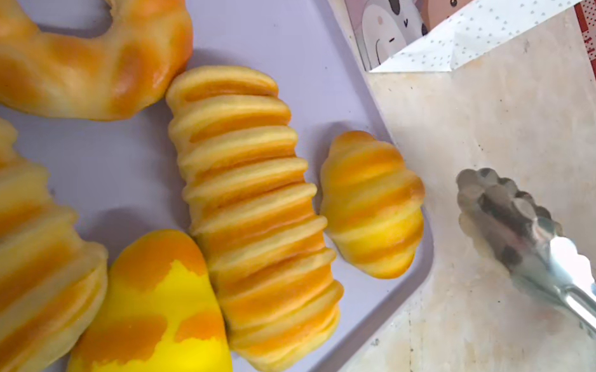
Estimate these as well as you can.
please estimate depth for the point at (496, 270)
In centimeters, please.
Approximately 35.7 centimeters.

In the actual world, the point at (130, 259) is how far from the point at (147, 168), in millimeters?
About 52 millimeters apart.

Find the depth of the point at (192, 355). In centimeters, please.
Approximately 18.6 centimeters.

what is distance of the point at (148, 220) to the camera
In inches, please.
About 9.0 inches from the camera.

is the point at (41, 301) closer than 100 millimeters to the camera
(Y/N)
N

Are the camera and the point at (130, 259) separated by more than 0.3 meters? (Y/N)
N

